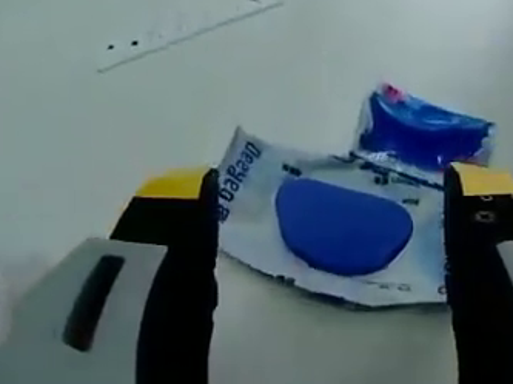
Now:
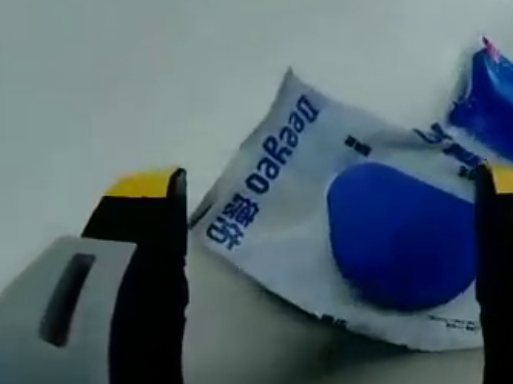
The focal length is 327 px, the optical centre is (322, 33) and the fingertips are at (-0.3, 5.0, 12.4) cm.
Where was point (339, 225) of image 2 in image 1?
[286, 220]
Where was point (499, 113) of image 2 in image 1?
[399, 134]
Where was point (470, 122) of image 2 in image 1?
[379, 145]
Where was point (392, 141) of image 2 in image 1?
[316, 164]
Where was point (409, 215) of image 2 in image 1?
[339, 211]
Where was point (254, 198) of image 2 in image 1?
[225, 204]
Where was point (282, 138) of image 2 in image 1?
[238, 166]
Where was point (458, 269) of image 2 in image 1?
[385, 245]
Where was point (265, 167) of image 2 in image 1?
[230, 184]
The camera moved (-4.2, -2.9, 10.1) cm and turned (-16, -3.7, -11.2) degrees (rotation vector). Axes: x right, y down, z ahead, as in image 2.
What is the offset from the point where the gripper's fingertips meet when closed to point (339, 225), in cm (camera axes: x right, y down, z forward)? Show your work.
In image 1: (286, 220)
Lens distortion: significant, but it mostly cancels in the depth
Corrected for the turn = (286, 220) rotated by (16, 3.7, 11.2) degrees = (287, 106)
Parallax in y = 106 − 225 = -119 px
Pixels from centre = 106 − 33 = 73 px
Depth = (focal length × move down − pixels from centre × move ahead) / parallax = (327 × (-2.9) − 73 × 10.1) / (-119) = (-948.3 − 737.3) / (-119) = -1685.6 / (-119) = 14.2 cm
Right of the camera ≈ 0.9 cm
Down from the camera ≈ 9.6 cm
Offset = (right, down, depth) − fingertips = (0.9, 9.6, 14.2) − (-0.3, 5.0, 12.4) = (1.2, 4.6, 1.8) cm
Is that point where the fingertips would close? no
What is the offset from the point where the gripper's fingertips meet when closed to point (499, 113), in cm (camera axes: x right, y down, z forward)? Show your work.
In image 1: (399, 134)
Lens distortion: too large to triangulate
Estimated depth ≈ 20.5 cm
Right of the camera ≈ 12.8 cm
Down from the camera ≈ 5.7 cm
Offset = (right, down, depth) − fingertips = (12.8, 5.7, 20.5) − (-0.3, 5.0, 12.4) = (13.1, 0.7, 8.1) cm
Is that point where the fingertips would close? no
